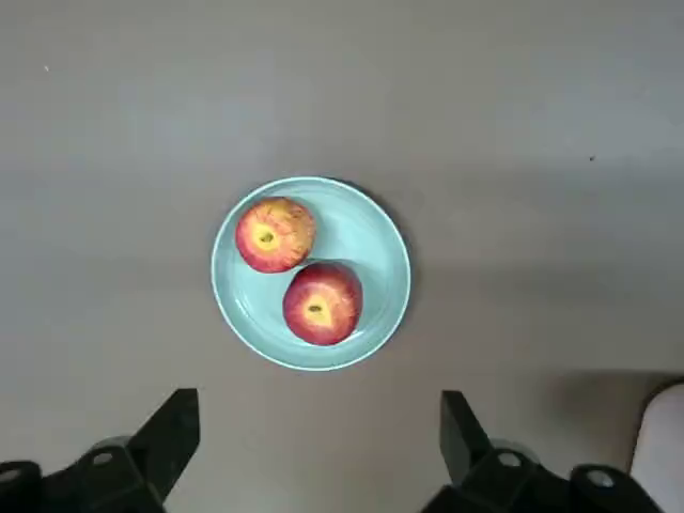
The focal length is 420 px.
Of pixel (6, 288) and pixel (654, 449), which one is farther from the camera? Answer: That's pixel (6, 288).
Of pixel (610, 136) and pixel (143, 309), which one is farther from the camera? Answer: That's pixel (143, 309).
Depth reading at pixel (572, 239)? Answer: About 15.7 inches from the camera.
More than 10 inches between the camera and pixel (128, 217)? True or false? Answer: True.
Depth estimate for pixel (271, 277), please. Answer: Its depth is about 17.1 inches.
